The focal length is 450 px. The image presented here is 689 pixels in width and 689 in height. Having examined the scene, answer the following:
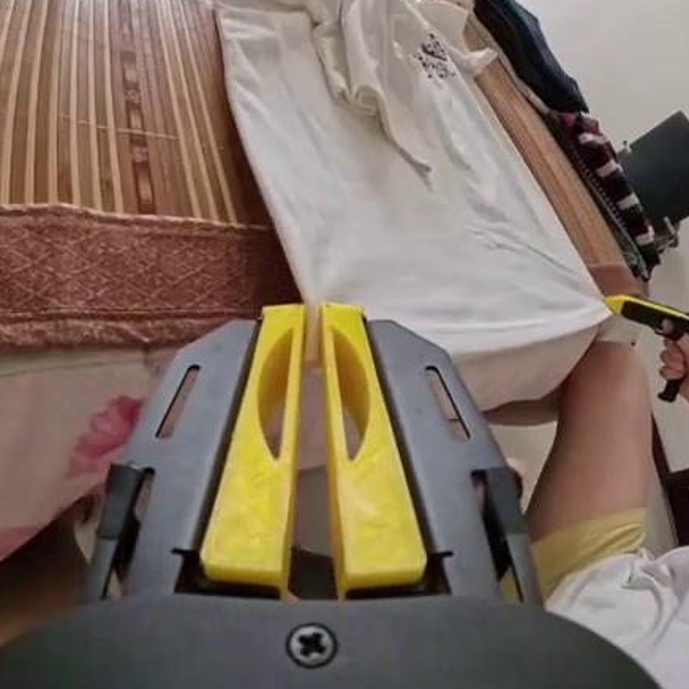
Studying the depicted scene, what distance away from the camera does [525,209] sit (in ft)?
2.104

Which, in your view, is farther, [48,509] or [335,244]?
[335,244]

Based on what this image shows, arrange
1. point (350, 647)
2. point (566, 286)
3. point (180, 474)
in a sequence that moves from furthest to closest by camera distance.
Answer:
point (566, 286) → point (180, 474) → point (350, 647)

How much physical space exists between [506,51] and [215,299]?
3.797ft

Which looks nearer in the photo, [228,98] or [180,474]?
[180,474]

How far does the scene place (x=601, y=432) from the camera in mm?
719

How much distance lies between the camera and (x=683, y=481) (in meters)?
2.664

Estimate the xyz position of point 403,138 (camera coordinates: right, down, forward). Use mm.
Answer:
(68, -227, 460)

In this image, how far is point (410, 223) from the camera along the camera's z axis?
16.08 inches

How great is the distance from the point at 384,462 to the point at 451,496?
14mm

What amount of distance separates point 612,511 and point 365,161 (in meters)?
0.680

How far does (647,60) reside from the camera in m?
2.356

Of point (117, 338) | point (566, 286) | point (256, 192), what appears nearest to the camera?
point (117, 338)

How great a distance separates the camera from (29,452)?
7.36 inches

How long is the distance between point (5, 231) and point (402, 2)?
1.786ft

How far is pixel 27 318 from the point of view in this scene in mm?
171

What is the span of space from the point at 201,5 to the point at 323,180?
0.735 feet

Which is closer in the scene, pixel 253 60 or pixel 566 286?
pixel 253 60

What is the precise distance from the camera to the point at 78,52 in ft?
0.756

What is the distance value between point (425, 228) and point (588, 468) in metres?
0.551

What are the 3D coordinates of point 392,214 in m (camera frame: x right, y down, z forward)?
(0.045, -0.119, 0.396)

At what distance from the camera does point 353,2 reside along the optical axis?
1.436 feet

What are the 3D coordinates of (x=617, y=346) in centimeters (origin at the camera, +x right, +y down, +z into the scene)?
(53.0, 1.2, 78.3)
